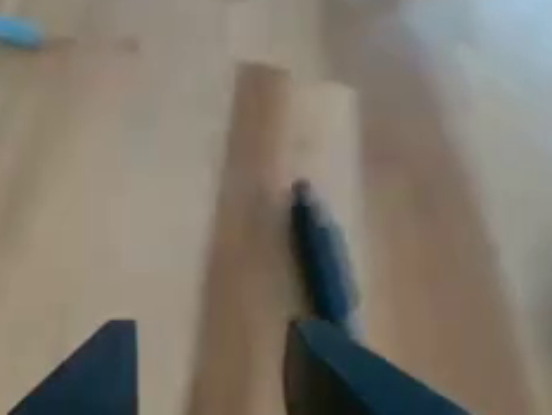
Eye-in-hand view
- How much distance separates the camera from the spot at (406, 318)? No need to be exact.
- I'd say 22 centimeters.
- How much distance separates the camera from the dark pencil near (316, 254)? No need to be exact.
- I'd say 22 centimeters.
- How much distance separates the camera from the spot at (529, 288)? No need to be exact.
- I'd say 24 centimeters.
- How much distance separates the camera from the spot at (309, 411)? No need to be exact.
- I'd say 9 centimeters.
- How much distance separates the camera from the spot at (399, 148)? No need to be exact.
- I'd say 27 centimeters.
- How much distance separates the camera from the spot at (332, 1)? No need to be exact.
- I'd say 33 centimeters.
